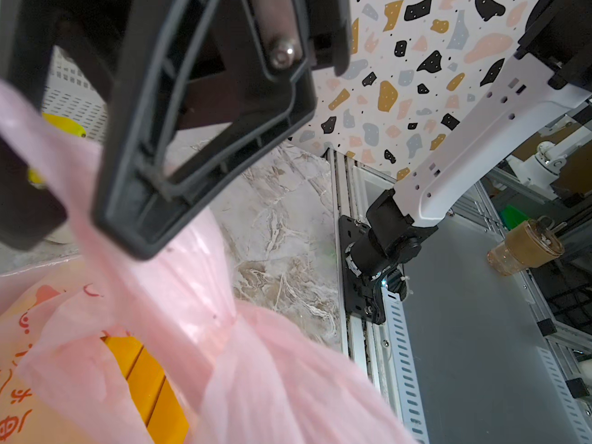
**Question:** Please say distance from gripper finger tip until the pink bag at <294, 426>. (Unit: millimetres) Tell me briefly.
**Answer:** Measured at the fingertips, my distance to the pink bag at <294, 426> is 35 mm.

